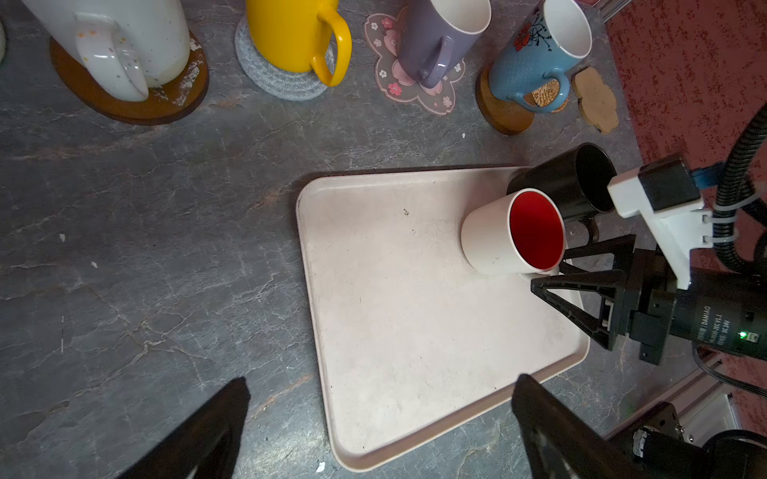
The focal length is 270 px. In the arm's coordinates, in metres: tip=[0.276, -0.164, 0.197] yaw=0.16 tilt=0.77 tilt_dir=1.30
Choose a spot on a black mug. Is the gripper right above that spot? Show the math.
Black mug: at (568, 183)
Where the gripper would land: (310, 333)
Error right in the picture ~ 0.270 m
Error up in the picture ~ 0.152 m
Picture right, in the arm's axes = (cos(yaw), sin(yaw)) = (cos(0.16), sin(0.16)) = (0.987, 0.159)
Picture up, in the arm's axes = (-sin(yaw), cos(yaw)) = (-0.159, 0.987)
Move = error right * picture right + error up * picture up = 0.270 * (0.987, 0.159) + 0.152 * (-0.159, 0.987) = (0.242, 0.193) m
New position = tip + move = (0.276, -0.164) + (0.242, 0.193) = (0.518, 0.029) m
Length of the move = sqrt(0.242**2 + 0.193**2) = 0.310 m
Lined up (within 0.02 m)? 0.310 >= 0.02, so no
